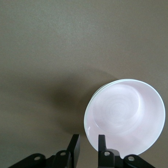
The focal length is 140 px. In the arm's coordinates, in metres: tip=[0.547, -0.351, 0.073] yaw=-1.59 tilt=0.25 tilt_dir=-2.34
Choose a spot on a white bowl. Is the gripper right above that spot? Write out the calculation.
White bowl: pixel (96, 95)
Going straight down, the gripper lands at: (85, 127)
Gap right in the image: about 0.020 m
Gap up in the image: about 0.038 m
Image right, in the arm's axes = (cos(yaw), sin(yaw)) = (cos(-1.59), sin(-1.59)) = (-0.019, -1.000)
Image up, in the arm's axes = (-sin(yaw), cos(yaw)) = (1.000, -0.019)
Move = gap right * image right + gap up * image up = 0.020 * (-0.019, -1.000) + 0.038 * (1.000, -0.019) = (0.038, -0.021) m
Goal = tip + move = (0.547, -0.351) + (0.038, -0.021) = (0.585, -0.372) m
Length of the move = sqrt(0.038^2 + (-0.021)^2) = 0.043 m
Lined up (within 0.02 m)? 0.043 >= 0.02, so no
